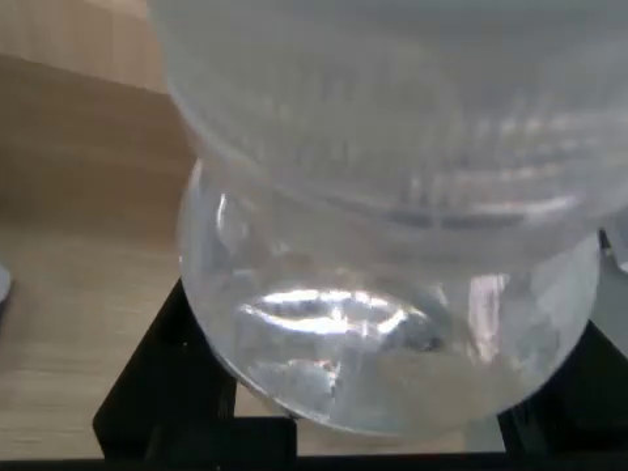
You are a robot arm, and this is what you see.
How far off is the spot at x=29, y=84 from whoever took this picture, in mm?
approximately 437 mm
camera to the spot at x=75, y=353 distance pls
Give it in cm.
approximately 37.3 cm
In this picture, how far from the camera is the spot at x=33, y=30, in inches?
approximately 16.3 in
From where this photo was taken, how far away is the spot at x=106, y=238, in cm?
approximately 41.5 cm
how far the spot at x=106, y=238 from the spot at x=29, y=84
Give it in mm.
approximately 185 mm
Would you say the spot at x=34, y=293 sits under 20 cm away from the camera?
nope
